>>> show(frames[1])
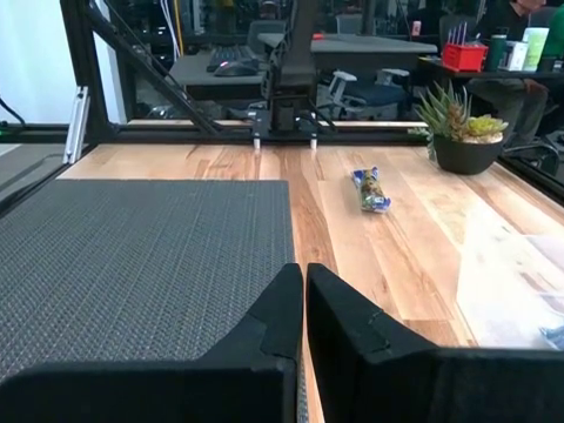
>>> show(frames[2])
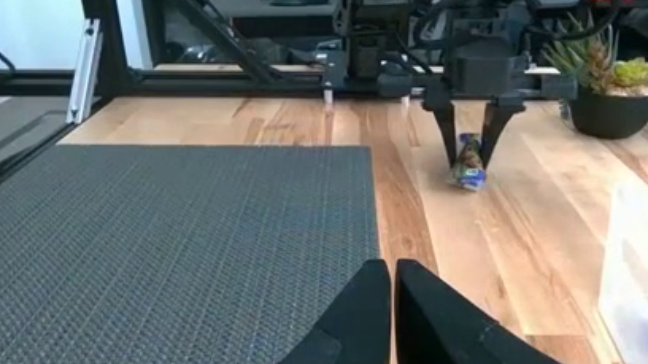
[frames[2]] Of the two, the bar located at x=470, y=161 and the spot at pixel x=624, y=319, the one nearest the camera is the spot at pixel x=624, y=319.
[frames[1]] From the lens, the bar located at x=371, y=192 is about 19.6 in away.
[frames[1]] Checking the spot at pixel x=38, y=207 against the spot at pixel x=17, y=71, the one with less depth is the spot at pixel x=38, y=207.
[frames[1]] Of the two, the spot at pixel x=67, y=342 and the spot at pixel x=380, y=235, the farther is the spot at pixel x=380, y=235.
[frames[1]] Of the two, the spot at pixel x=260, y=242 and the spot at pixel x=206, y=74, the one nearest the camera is the spot at pixel x=260, y=242.
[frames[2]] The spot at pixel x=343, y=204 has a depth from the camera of 17.9 in.
